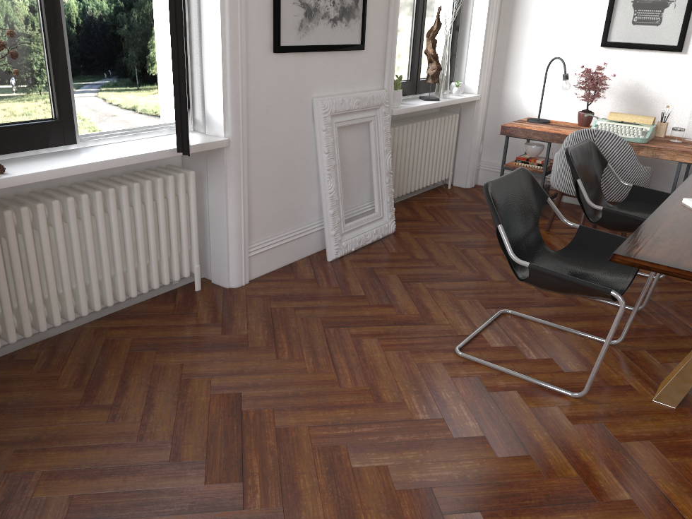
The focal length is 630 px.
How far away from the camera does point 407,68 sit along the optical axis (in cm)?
532

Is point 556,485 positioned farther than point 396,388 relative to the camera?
No

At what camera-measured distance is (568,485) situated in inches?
90.2

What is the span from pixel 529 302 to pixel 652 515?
1.73m

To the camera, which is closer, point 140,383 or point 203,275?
point 140,383

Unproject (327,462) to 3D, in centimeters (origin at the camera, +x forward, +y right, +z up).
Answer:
(234, -7, -76)

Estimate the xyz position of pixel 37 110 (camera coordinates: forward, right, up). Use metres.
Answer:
(2.83, -1.40, 0.67)

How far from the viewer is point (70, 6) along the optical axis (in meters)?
5.95

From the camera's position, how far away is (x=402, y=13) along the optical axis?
505 cm

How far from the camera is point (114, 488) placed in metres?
2.16

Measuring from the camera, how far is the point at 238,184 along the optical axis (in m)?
3.57

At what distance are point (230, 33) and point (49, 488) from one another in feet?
7.54

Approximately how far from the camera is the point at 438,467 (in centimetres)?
235

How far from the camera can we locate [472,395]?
281 cm

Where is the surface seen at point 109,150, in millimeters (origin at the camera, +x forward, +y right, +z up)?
(3005, -1133, 521)

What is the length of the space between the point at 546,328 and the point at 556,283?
815mm

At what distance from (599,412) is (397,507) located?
44.1 inches

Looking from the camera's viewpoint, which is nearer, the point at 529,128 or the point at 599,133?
the point at 599,133

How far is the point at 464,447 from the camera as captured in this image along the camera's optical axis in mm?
2467

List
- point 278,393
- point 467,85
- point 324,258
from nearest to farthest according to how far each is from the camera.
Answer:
point 278,393 < point 324,258 < point 467,85

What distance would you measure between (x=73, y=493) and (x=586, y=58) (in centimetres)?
524

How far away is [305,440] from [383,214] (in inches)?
100

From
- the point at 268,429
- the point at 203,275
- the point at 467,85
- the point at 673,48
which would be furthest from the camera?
the point at 467,85
